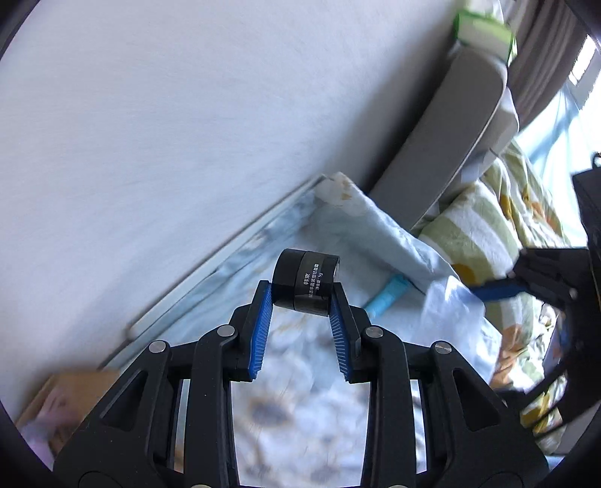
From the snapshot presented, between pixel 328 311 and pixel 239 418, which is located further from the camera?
pixel 239 418

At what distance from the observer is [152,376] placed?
53 millimetres

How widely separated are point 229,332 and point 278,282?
0.043 m

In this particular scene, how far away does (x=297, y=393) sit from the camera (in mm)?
196

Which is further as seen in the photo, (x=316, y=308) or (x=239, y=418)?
(x=239, y=418)

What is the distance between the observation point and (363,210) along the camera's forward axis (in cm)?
25.6

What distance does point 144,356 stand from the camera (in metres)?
0.061

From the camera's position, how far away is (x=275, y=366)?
0.207 m

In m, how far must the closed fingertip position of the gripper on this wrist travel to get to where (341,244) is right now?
0.152

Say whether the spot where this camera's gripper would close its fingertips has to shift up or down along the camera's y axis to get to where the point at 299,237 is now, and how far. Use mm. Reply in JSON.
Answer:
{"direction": "up", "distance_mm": 45}

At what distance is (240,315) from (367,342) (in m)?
0.053

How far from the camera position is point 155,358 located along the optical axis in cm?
6.1

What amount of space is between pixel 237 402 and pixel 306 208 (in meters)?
0.234

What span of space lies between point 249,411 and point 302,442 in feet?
0.210

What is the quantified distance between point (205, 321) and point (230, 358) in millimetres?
169

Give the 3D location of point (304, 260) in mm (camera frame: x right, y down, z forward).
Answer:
(2, 7, 120)

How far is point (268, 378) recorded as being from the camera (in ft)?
0.657

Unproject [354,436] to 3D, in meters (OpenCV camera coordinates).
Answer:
(0.058, 0.201, 0.177)

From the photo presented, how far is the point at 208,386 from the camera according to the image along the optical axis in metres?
0.053

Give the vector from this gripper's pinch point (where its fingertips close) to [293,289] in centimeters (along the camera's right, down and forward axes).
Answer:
(-0.3, -1.3, -1.7)

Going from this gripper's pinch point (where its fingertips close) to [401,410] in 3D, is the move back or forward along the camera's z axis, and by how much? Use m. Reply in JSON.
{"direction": "back", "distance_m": 0.087}

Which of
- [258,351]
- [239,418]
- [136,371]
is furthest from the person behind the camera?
[239,418]

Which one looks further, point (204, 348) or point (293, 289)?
point (293, 289)

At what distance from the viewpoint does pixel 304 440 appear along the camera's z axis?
6.80 inches

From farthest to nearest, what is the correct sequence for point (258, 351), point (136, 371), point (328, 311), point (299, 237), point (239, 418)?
point (299, 237) > point (239, 418) > point (328, 311) > point (258, 351) > point (136, 371)

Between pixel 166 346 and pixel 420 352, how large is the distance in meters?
0.092

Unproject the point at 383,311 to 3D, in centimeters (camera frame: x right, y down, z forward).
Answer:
(9.1, 7.1, 23.2)
